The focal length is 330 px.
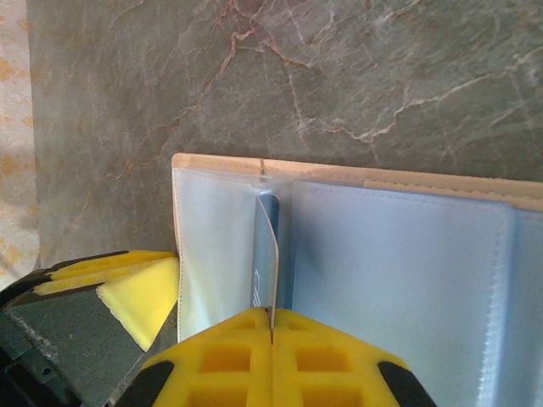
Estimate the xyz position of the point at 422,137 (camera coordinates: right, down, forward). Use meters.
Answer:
(0.038, -0.016, 0.085)

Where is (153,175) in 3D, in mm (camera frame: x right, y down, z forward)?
(-72, -15, 196)

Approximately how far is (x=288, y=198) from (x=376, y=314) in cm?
4.6

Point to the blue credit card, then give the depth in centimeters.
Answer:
[265, 255], 11.8 centimeters

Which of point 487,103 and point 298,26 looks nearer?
point 487,103

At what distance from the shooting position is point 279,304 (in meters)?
0.11

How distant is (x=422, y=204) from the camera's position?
0.08m

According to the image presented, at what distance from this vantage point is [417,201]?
0.08 meters

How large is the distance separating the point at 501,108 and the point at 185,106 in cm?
13.6

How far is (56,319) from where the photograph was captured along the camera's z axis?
0.13 metres

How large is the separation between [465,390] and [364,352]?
0.03 meters

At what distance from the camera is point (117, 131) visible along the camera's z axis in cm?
23.2

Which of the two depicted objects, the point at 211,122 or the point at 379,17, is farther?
the point at 211,122

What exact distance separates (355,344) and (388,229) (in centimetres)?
3.3

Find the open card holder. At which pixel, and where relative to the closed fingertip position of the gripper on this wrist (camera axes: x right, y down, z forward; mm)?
(399, 255), offset (33, -21, -6)

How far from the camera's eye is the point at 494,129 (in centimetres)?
7.4

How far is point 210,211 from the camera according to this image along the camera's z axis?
0.474 feet

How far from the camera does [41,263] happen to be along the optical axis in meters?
0.47

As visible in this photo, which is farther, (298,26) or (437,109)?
(298,26)
